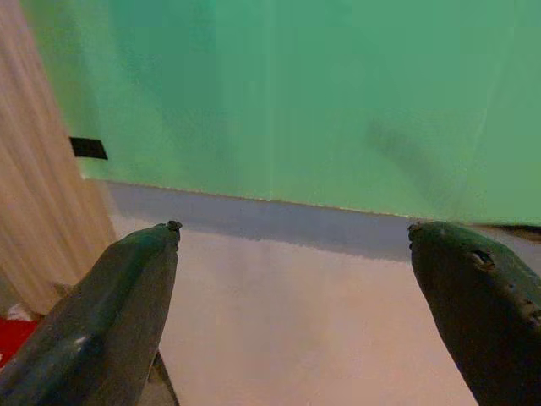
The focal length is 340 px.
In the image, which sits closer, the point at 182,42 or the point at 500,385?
the point at 500,385

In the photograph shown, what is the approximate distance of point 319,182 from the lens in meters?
0.250

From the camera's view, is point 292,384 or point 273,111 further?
point 292,384

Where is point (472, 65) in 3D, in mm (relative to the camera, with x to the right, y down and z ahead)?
(114, -75, 193)

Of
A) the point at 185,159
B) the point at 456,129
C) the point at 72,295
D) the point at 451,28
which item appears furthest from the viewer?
the point at 185,159

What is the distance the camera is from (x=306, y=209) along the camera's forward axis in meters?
0.284

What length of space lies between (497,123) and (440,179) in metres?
0.046

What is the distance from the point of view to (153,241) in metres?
0.084

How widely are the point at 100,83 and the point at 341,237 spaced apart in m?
0.223

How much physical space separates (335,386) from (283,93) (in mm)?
362

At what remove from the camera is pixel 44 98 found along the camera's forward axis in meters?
0.267

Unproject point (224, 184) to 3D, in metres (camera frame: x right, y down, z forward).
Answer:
(-0.037, -0.011, 0.269)

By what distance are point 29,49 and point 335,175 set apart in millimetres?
239

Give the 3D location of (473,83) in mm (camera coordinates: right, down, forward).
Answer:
(117, -67, 197)

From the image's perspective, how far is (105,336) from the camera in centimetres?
5.8

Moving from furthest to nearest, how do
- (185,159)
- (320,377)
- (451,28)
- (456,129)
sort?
1. (320,377)
2. (185,159)
3. (456,129)
4. (451,28)

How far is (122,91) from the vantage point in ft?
0.809

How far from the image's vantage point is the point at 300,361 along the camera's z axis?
15.89 inches

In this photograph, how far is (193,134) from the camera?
25.2 centimetres

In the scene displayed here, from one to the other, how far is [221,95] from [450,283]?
0.631 feet

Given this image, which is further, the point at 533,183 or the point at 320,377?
the point at 320,377

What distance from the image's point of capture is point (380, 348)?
0.356 m

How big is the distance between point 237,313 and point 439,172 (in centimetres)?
25.9
